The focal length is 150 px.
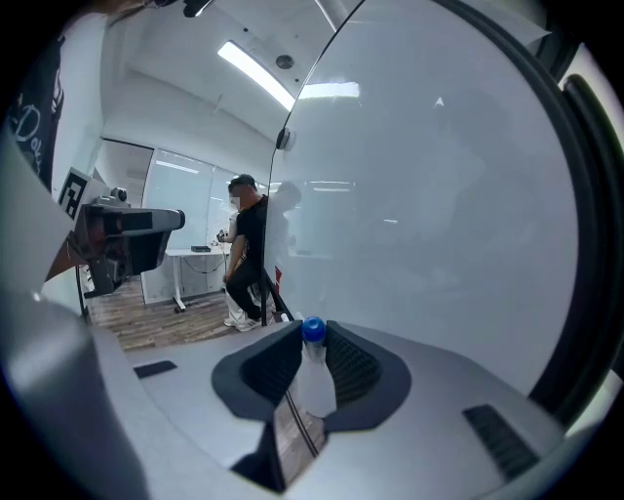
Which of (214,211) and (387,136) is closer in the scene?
(387,136)

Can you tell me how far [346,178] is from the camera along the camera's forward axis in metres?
0.20

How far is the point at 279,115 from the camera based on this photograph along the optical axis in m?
2.21

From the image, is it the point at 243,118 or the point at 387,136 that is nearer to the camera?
the point at 387,136

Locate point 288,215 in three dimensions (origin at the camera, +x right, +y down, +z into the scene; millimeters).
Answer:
(-85, -114, 486)

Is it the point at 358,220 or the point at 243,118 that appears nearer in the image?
the point at 358,220

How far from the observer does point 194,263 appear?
6.460ft

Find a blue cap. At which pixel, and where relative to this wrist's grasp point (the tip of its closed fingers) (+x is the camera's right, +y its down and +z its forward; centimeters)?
[313, 330], offset (0.7, 0.4, -1.1)

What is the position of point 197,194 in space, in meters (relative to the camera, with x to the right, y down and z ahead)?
(-2.001, -0.935, 2.069)

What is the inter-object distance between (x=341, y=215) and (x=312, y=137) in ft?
0.87

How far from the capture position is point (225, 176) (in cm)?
245.9

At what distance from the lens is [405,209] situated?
0.12m

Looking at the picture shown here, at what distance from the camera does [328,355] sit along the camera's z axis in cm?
9.2

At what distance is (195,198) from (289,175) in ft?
8.33

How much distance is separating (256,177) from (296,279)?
3.38 m

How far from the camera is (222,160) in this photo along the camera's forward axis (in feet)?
7.56

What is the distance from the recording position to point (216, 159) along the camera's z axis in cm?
220.8

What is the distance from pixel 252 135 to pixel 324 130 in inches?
138.02
